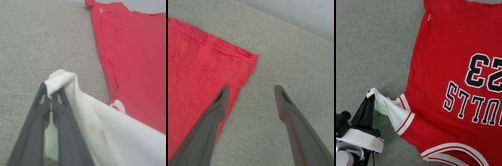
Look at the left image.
dist the spot at (42, 69) to the spot at (31, 1) (centimetres)? A rough figure will do. Don't use digits.
Answer:
Twenty-one centimetres
distance from camera to the spot at (42, 69) (centimetres)? A rough figure will do. Don't use digits.
Answer:
Seventeen centimetres
What's the straight distance from the spot at (43, 55) over to the spot at (86, 47) (centimetres)? A rough figure will do. Don't use digits.
Answer:
Seven centimetres
